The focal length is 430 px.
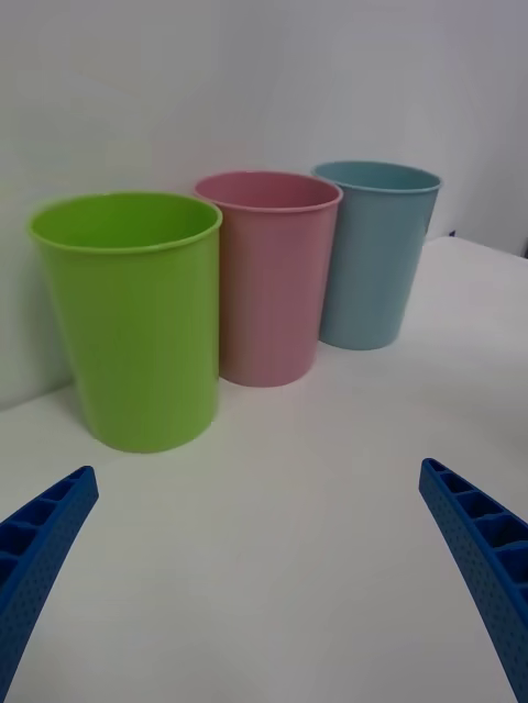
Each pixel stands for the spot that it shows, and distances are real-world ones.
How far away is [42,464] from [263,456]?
220 mm

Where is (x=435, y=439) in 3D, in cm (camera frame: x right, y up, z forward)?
(19.0, -9.5, 47.3)

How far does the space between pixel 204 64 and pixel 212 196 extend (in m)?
0.130

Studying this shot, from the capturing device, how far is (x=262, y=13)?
448mm

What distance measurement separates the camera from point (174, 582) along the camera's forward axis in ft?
1.111

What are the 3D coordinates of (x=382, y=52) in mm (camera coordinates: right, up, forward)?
(162, 409, 580)

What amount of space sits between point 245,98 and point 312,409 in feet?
1.195

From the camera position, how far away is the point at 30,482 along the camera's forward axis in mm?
408

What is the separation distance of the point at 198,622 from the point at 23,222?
380 millimetres

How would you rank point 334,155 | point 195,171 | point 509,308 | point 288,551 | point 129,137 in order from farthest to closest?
point 509,308 > point 334,155 > point 195,171 > point 129,137 > point 288,551

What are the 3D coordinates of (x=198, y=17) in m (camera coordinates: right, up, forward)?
(-0.061, 0.324, 0.411)

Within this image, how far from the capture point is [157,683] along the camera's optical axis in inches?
11.14

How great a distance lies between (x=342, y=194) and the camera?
495mm

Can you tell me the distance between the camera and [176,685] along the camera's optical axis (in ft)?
0.924

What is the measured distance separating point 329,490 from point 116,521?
0.198m

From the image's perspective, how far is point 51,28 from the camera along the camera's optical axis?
13.64 inches

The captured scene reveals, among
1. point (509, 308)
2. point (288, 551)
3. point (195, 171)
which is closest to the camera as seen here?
point (288, 551)

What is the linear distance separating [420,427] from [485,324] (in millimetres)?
290

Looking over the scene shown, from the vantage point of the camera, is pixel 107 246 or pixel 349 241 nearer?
pixel 107 246

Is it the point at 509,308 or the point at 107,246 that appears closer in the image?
the point at 107,246

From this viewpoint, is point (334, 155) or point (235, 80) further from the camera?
point (334, 155)

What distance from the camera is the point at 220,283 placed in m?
0.467

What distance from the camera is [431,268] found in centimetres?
85.5
